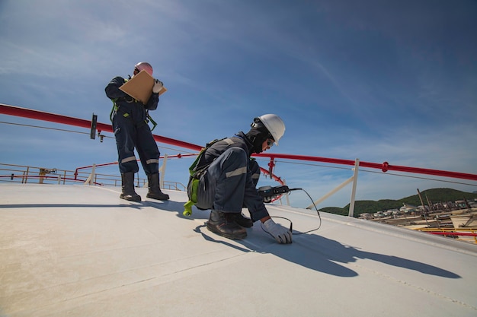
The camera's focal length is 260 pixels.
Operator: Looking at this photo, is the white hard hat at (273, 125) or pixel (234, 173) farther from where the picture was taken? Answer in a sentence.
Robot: The more distant is the white hard hat at (273, 125).
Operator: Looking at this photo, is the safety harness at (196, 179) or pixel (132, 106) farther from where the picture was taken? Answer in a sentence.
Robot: The more distant is pixel (132, 106).
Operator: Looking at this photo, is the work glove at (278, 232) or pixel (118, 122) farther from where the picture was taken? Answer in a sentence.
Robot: The more distant is pixel (118, 122).
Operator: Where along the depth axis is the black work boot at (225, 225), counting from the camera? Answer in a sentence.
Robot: The black work boot at (225, 225) sits about 6 ft away.
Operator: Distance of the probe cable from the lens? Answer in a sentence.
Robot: I'd estimate 6 ft.
